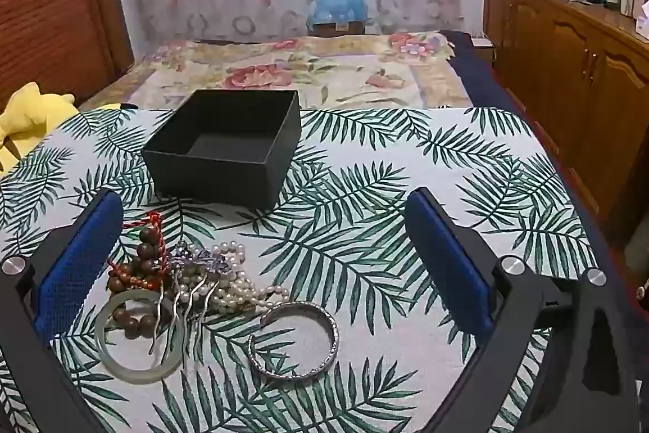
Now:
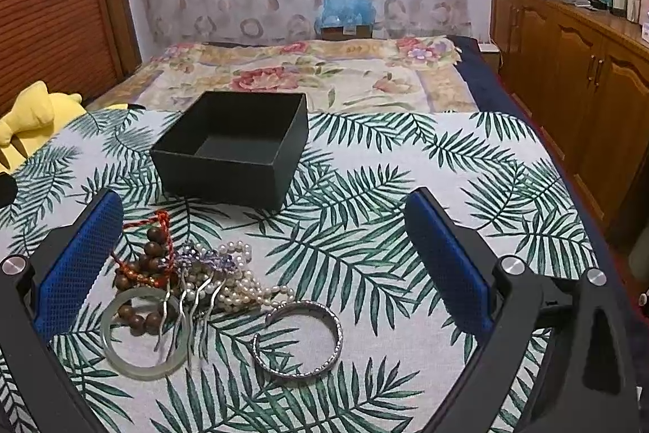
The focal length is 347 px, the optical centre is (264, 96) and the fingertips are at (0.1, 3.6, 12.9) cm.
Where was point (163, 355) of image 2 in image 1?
[158, 358]
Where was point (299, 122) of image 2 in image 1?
[292, 119]
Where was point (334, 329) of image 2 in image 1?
[330, 329]
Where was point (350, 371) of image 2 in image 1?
[347, 371]
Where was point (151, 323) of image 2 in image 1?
[146, 326]
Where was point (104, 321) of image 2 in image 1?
[98, 324]
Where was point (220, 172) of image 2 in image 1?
[212, 171]
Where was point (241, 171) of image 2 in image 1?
[234, 170]
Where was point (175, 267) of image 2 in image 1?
[168, 269]
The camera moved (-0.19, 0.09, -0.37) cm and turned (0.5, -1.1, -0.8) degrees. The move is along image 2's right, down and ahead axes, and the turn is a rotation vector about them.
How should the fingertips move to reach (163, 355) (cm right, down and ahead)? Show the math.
Same point in image 1: (158, 358)
Lens distortion: too large to triangulate
Depth by eye ~ 18.5 cm
Right of the camera ~ -7.1 cm
Down from the camera ~ 18.2 cm
Offset = (right, down, depth) - fingertips = (-7.1, 18.2, 18.5) - (0.1, 3.6, 12.9) = (-7.2, 14.6, 5.6) cm
Between the fingers? no
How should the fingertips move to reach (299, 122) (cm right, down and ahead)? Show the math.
Same point in image 1: (292, 119)
Lens distortion: small
Without the rotation = (292, 119) rotated by (-0.5, 1.1, 0.8) degrees = (298, 123)
Parallax in x = 298 - 299 = -1 px, too small to triangulate
Depth by eye ~ 35.7 cm
Right of the camera = (x - centre x) * depth / focal length = (299 - 264) * 35.7 / 347 = 3.6 cm
Down from the camera = (y - centre y) * depth / focal length = (122 - 96) * 35.7 / 347 = 2.7 cm
Offset = (right, down, depth) - fingertips = (3.6, 2.7, 35.7) - (0.1, 3.6, 12.9) = (3.5, -0.9, 22.8) cm
Between the fingers? no
